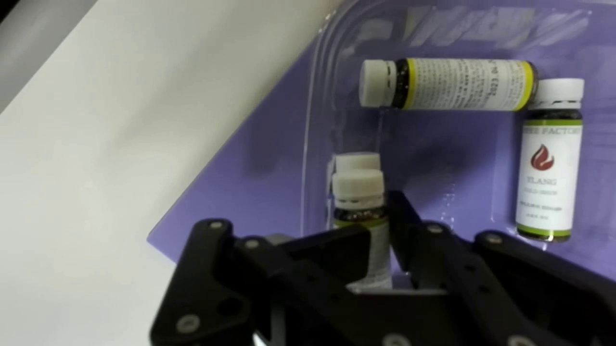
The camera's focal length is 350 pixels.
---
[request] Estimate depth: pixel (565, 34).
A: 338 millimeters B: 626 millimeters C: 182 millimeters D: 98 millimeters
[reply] C
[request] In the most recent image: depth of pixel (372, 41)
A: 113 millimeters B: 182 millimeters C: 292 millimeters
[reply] B
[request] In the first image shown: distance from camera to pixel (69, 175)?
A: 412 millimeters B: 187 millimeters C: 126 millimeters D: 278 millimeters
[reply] B
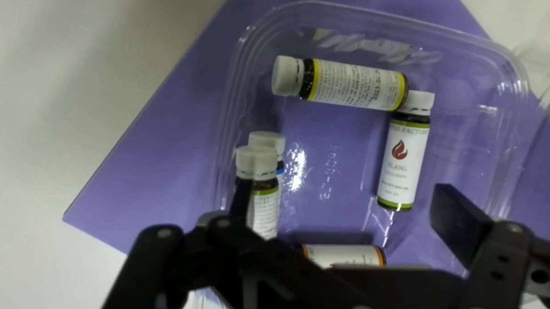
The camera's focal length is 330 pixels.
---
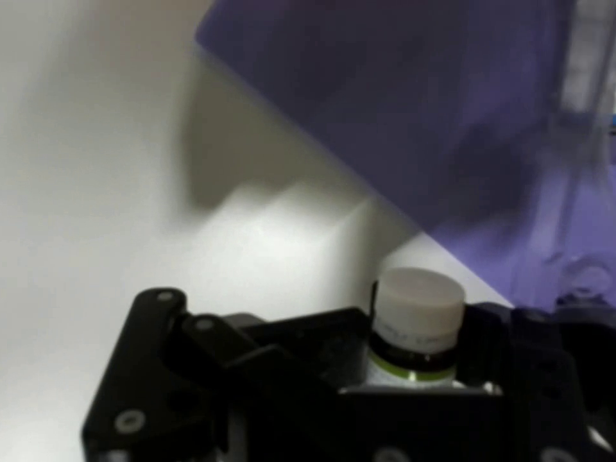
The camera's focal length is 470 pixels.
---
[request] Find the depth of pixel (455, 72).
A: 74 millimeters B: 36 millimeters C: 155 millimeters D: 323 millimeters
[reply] C
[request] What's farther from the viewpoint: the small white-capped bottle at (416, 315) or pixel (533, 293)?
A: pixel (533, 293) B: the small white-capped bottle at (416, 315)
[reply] A
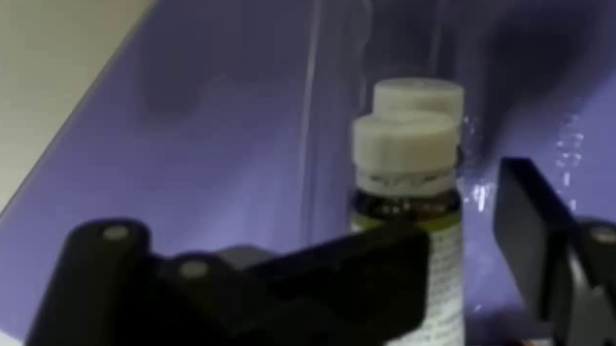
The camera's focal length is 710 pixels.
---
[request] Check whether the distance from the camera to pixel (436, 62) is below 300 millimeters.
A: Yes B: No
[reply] A
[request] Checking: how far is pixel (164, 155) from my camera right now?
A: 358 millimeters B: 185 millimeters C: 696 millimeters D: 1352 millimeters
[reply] B
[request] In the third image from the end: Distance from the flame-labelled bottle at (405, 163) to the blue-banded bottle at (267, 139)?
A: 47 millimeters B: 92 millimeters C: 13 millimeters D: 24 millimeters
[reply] B
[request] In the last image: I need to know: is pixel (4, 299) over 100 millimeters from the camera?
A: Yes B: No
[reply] A
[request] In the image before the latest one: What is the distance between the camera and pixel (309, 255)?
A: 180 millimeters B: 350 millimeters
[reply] A
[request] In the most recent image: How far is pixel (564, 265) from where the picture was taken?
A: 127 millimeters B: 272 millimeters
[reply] A
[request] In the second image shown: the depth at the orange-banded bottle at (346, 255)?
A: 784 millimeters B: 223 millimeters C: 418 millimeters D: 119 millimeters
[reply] B
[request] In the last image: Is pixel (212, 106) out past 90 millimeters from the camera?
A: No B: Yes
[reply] B
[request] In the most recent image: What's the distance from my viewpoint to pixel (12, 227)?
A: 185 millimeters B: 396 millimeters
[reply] A
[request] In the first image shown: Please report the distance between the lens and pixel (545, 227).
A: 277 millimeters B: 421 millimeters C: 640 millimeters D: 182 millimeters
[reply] D
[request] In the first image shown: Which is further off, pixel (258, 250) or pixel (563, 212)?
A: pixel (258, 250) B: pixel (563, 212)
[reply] B
